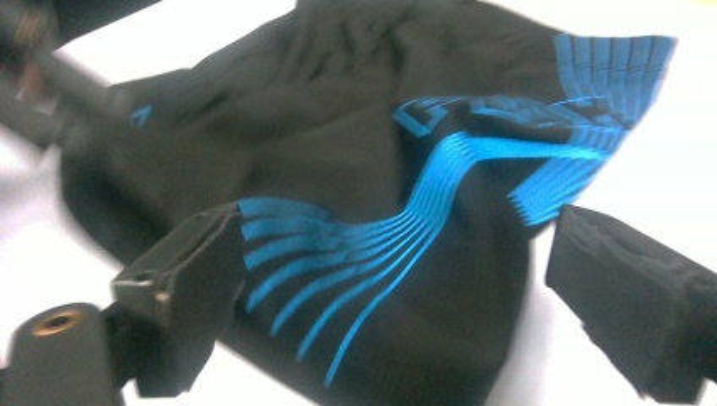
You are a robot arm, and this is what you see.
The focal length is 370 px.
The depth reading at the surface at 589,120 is 21.5 cm.
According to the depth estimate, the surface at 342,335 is 16.4 cm from the camera.
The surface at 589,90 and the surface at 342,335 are 21.4 cm apart.
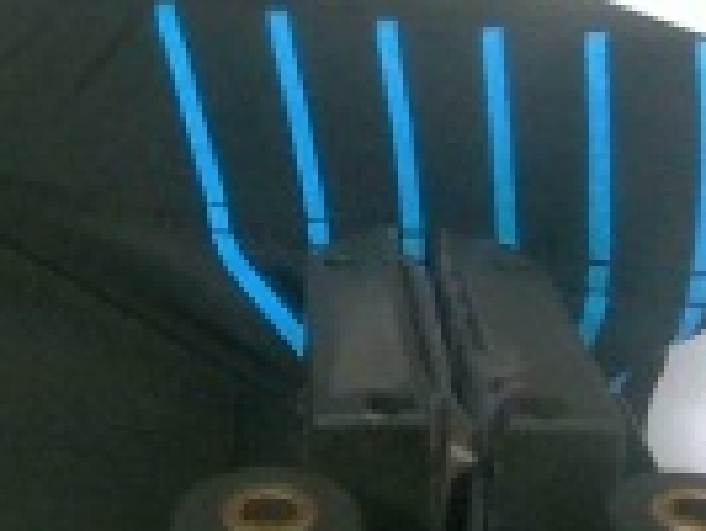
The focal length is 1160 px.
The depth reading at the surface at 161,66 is 12.4 cm.
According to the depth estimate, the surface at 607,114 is 10.9 cm from the camera.
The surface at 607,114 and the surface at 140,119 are 5.0 cm apart.
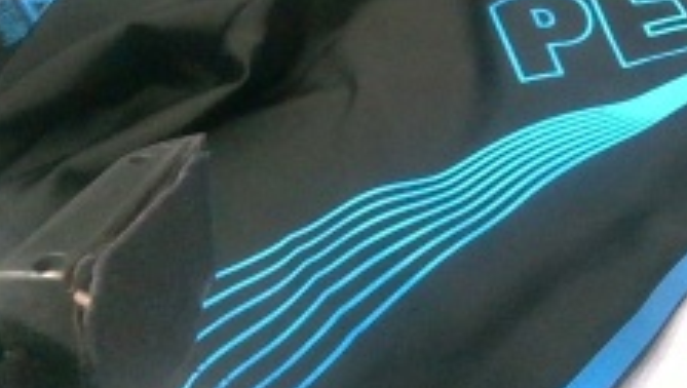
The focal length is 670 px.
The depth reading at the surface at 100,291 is 6.6 cm.
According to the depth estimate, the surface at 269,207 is 21.5 cm from the camera.
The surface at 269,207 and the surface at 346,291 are 4.1 cm apart.
